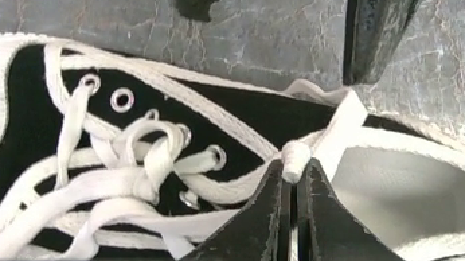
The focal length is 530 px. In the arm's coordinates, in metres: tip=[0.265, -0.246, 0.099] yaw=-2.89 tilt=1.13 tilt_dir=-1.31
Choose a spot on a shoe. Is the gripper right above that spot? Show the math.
Shoe: pixel (45, 147)
Going straight down, the gripper lands at: (303, 196)
Offset right in the picture ~ -0.095 m
Offset up in the picture ~ 0.015 m
Picture right, in the arm's axes = (cos(yaw), sin(yaw)) = (cos(-2.89), sin(-2.89)) = (-0.969, -0.249)
Picture up, in the arm's axes = (-sin(yaw), cos(yaw)) = (0.249, -0.969)
Move = offset right * picture right + offset up * picture up = -0.095 * (-0.969, -0.249) + 0.015 * (0.249, -0.969) = (0.096, 0.009) m
Target = tip + move = (0.265, -0.246) + (0.096, 0.009) = (0.361, -0.237) m
Distance to move = sqrt(0.096**2 + 0.009**2) = 0.096 m
Lined up (within 0.02 m)? 0.096 >= 0.02, so no
